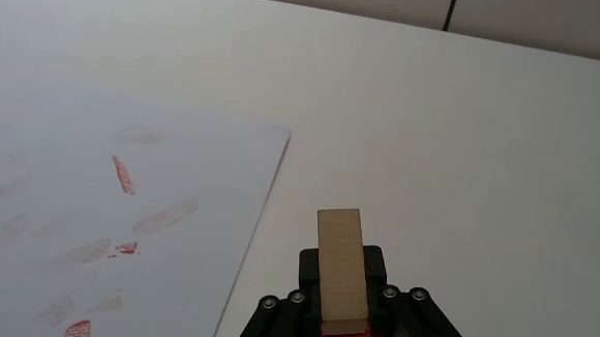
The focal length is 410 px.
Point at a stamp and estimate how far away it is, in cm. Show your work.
Location: (340, 269)
Opposite edges: (338, 208), (345, 334)
Span in pixels = √((345 − 338)² + (334 − 208)²) = 126 px
Real span ≈ 4.8 cm
Distance from the camera = focal length × real span ÷ span in pixels = 410 × 4.8 ÷ 126 = 15.6 cm
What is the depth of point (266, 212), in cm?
26.4
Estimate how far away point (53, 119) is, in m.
0.30
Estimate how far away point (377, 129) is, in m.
0.30
